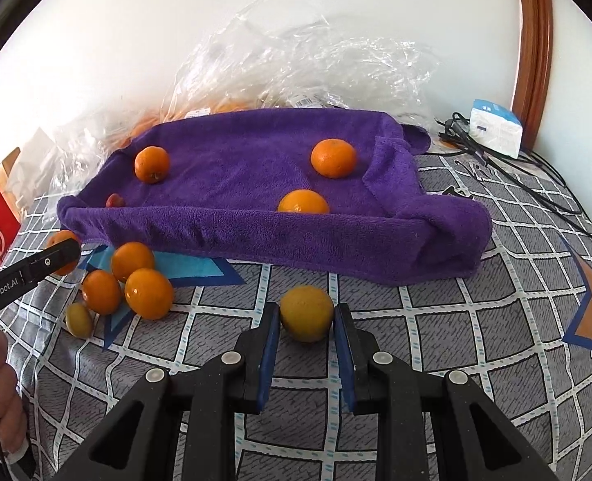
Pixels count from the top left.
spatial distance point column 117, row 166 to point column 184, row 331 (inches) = 9.6
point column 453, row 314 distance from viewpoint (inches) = 4.8
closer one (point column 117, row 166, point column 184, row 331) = point column 184, row 331
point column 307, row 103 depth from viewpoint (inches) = 12.1
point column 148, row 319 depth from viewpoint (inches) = 5.1
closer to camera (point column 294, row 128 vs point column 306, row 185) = point column 306, row 185
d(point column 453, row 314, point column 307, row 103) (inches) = 12.0
